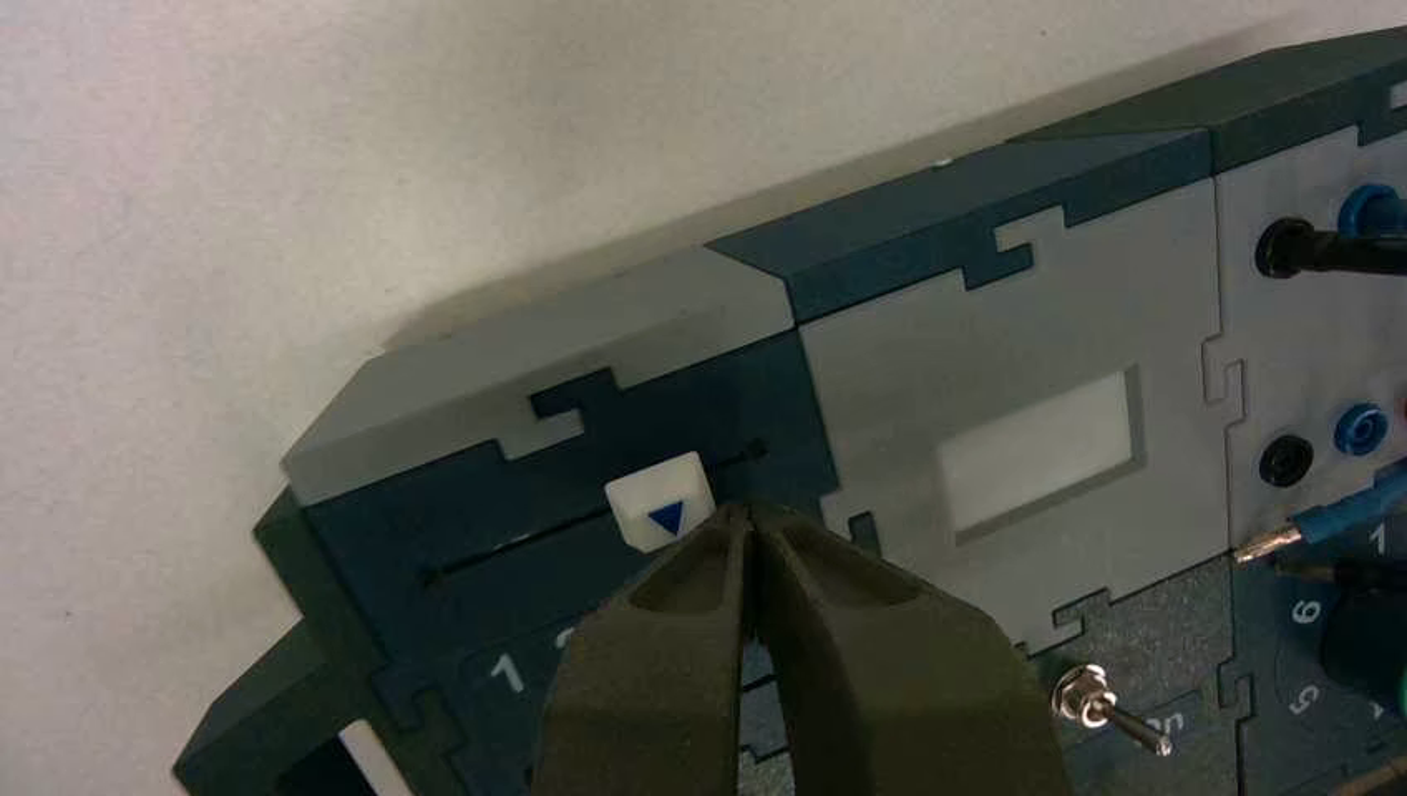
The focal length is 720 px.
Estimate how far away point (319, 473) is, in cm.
13.0
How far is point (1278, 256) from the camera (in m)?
0.16
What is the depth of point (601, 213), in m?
0.21
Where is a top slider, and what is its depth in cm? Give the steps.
Pixel: (661, 504)
Edge pixels: (616, 522), (711, 486)
Apparent size = sqrt((711 - 616)**2 + (522 - 486)**2) = 102 px
Real size ~ 2.0 cm
Distance from the camera = focal length * real size / apparent size = 720 * 2.0 / 102 = 14.1 cm
